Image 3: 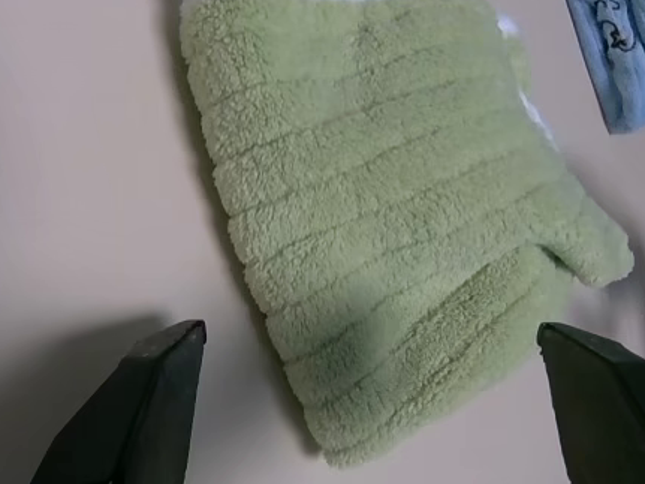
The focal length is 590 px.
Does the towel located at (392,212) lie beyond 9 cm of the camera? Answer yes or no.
Yes.

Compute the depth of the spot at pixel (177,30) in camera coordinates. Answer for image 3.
14.5 cm.

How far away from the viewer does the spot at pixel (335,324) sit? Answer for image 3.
14.8 cm.

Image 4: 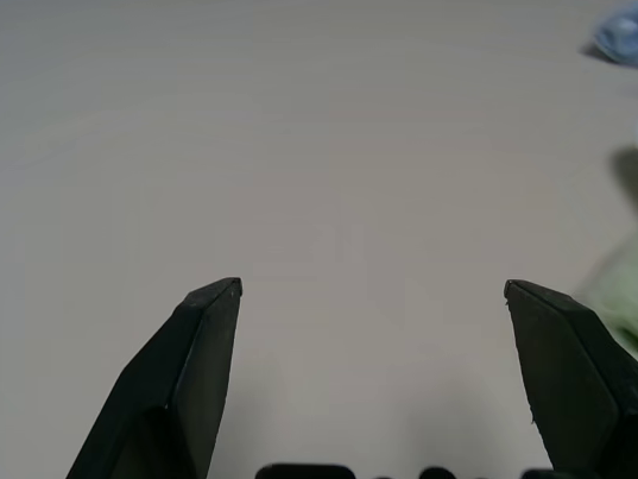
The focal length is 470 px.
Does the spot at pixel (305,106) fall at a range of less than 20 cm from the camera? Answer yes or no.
No.

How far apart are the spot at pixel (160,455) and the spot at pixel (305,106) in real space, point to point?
33.6 cm.

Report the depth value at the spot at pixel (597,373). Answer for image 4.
7.7 cm.

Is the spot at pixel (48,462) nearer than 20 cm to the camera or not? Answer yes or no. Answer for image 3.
Yes.

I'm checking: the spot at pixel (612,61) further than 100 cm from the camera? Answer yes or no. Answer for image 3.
No.

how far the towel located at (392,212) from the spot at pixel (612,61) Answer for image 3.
36.7 cm.

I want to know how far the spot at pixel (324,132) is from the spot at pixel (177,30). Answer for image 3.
4.3 cm.

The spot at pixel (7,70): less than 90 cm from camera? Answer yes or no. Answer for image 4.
Yes.

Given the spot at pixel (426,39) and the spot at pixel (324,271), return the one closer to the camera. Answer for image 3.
The spot at pixel (324,271).

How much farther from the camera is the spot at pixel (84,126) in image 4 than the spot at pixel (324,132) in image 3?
21.5 cm.

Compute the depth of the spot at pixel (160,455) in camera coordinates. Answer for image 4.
7.7 cm.

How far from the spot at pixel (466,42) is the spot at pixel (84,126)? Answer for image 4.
37.6 cm.

